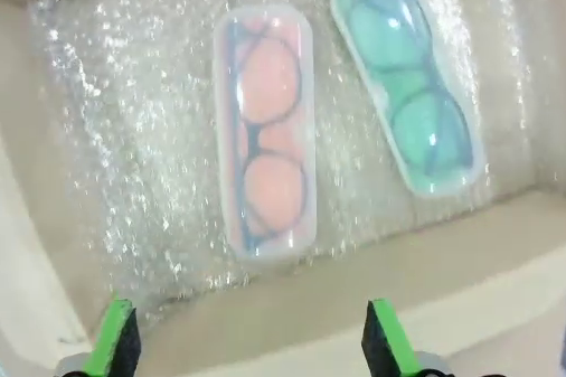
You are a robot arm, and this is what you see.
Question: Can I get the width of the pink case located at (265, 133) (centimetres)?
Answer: 6.5 centimetres

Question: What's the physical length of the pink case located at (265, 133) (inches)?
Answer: 7.1 inches

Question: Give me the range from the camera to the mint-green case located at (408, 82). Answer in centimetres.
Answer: 24.3 centimetres

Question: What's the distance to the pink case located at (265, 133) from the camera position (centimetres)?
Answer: 27.0 centimetres

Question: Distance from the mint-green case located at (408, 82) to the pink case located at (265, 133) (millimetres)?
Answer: 101 millimetres

